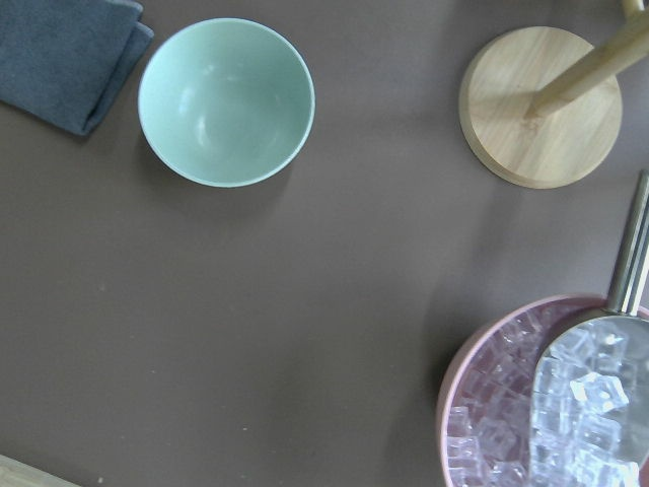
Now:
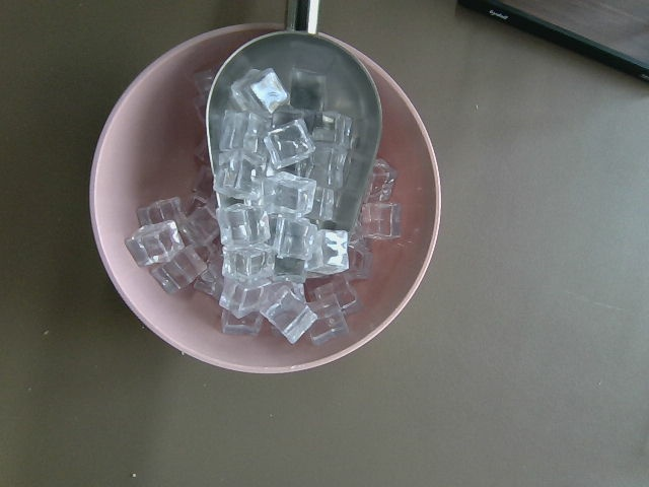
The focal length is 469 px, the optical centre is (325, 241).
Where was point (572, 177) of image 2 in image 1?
out of view
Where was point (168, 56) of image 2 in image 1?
[508, 321]
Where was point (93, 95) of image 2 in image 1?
[380, 304]
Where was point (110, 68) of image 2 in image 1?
[394, 281]
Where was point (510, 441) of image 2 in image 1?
out of view
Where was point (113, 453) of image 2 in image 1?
out of view
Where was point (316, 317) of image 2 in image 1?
out of view
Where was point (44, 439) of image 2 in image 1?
out of view
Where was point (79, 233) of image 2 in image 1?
[363, 422]
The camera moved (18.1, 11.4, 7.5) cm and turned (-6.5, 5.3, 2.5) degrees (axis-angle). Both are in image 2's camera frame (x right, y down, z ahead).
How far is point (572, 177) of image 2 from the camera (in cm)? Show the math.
Same point in image 1: out of view, so can't triangulate
Depth by eye ≈ 40.0 cm
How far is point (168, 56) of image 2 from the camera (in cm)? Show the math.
Same point in image 1: (508, 321)
Lens distortion: small
With the camera's turn undone = (508, 321) rotated by (6.5, -5.3, -2.5) degrees = (460, 259)
Shift in x = 460 - 168 = 292 px
Pixels from centre = 460 - 325 = 135 px
Depth = (focal length × move right - pixels from centre × move ahead) / shift = (469 × 18.1 - 135 × 7.5) / 292 = (8488.9 - 1012.5) / 292 = 7476.4 / 292 = 25.6 cm
